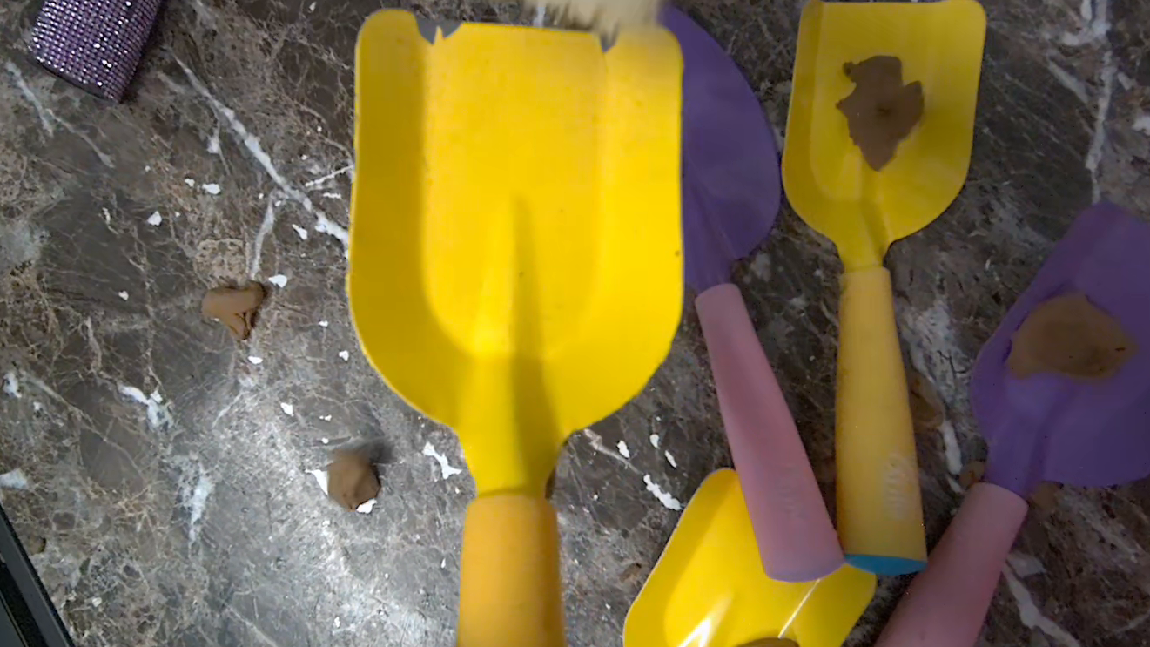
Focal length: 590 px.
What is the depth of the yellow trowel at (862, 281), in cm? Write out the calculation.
Actual span: about 18.6 cm
Edges: (836, 515), (894, 4)
Apparent span = sqrt((894 - 836)^2 + (515 - 4)^2) = 514 px
Distance = focal length * actual span / apparent span = 590 * 18.6 / 514 = 21.4 cm
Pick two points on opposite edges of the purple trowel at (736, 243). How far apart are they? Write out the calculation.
Actual span: about 19.9 cm
Edges: (702, 29), (790, 581)
Apparent span = sqrt((790 - 702)^2 + (581 - 29)^2) = 559 px
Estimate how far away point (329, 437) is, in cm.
25.7
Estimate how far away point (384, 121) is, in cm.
12.2
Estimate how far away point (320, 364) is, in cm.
26.1
